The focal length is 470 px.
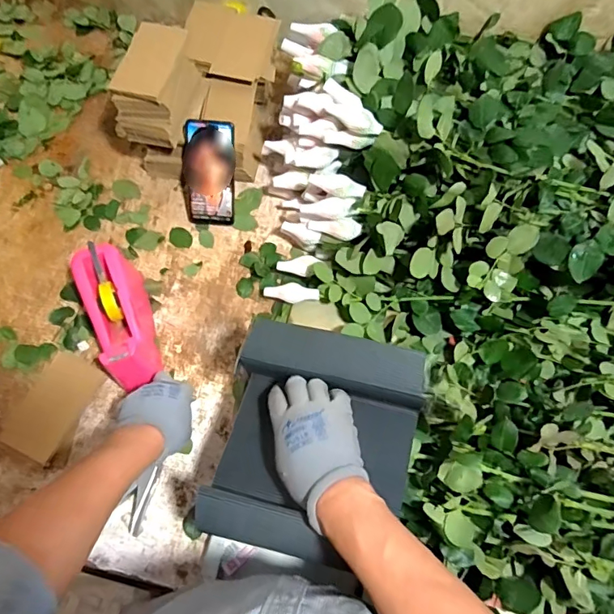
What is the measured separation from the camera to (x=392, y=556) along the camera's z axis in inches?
15.75

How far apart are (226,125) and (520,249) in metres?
0.48

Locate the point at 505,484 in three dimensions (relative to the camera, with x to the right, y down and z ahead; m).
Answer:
(0.223, 0.200, 0.532)

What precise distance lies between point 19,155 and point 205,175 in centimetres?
36.9

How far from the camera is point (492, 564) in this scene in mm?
507

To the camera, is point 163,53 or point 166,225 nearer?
point 163,53

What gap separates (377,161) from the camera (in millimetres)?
639

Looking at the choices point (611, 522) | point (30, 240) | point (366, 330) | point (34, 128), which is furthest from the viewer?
point (34, 128)

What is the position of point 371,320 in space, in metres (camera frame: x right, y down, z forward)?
(0.094, 0.020, 0.690)

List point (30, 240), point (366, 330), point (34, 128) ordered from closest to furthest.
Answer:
point (366, 330), point (30, 240), point (34, 128)

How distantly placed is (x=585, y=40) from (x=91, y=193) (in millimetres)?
896

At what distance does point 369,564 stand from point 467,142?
558 millimetres

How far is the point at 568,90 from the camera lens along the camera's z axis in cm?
82.1

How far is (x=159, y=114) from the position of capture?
0.71 m

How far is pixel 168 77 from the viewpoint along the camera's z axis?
69.9cm

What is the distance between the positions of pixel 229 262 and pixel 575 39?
71.1cm

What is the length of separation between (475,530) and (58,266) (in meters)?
0.72

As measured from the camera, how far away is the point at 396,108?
2.214ft

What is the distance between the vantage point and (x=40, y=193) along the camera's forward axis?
838 millimetres

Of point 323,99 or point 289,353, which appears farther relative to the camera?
point 323,99

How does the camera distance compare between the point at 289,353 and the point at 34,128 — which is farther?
the point at 34,128

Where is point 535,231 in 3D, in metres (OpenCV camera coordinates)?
(0.308, -0.102, 0.636)

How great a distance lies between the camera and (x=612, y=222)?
621 mm
